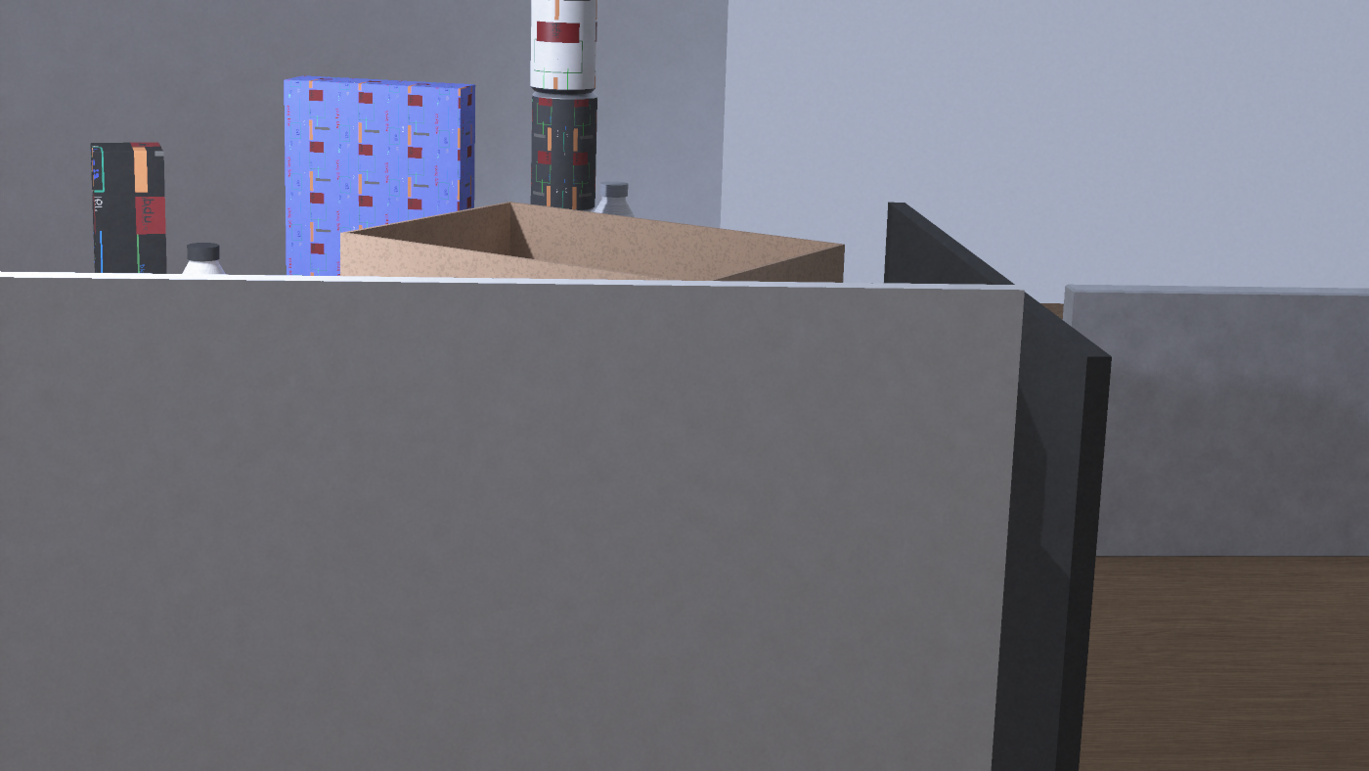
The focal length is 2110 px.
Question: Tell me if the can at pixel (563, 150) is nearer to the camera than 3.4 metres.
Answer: Yep

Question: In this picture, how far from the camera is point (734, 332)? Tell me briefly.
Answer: In this image, the depth of point (734, 332) is roughly 1.55 metres.

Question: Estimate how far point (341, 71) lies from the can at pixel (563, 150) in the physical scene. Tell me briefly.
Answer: Going straight from the can at pixel (563, 150) to point (341, 71) covers 4.37 metres.

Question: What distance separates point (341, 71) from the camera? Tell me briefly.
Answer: Point (341, 71) is at a depth of 6.34 metres.

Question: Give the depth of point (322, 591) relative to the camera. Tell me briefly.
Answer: Point (322, 591) lies at roughly 1.56 metres from the camera.

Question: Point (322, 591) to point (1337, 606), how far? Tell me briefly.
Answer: From point (322, 591) to point (1337, 606) it is 2.83 metres.

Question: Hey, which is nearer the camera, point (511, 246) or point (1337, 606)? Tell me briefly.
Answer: Of the two, point (511, 246) and point (1337, 606), the one nearest the camera is point (511, 246).

